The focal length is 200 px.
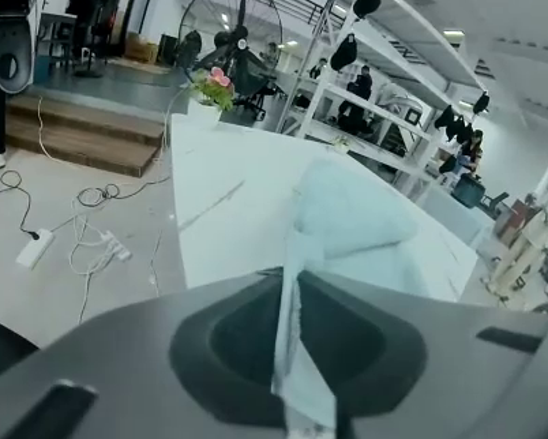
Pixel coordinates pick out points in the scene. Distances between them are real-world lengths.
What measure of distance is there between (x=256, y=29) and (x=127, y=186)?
1397mm

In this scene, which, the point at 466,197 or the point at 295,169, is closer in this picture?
the point at 295,169

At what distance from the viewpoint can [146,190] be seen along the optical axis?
1278mm

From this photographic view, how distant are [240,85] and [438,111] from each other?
258.4 cm

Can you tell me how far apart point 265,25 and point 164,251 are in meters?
1.57

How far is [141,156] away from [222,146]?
52.30 inches

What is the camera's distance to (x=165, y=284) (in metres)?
0.91

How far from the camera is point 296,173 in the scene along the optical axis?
0.48 meters

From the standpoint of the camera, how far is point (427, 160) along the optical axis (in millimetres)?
2361

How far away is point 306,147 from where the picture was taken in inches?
27.03

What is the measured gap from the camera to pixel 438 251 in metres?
0.40

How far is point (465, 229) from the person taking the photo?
1.28m

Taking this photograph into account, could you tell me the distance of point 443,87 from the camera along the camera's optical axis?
1.82 meters

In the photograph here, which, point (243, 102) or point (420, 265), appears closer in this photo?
point (420, 265)

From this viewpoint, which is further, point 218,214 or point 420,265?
point 420,265

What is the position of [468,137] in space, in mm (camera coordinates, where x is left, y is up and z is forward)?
(-2173, 806, 1604)

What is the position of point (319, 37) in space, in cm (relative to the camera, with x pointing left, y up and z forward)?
(-39.0, 158.4, 133.2)
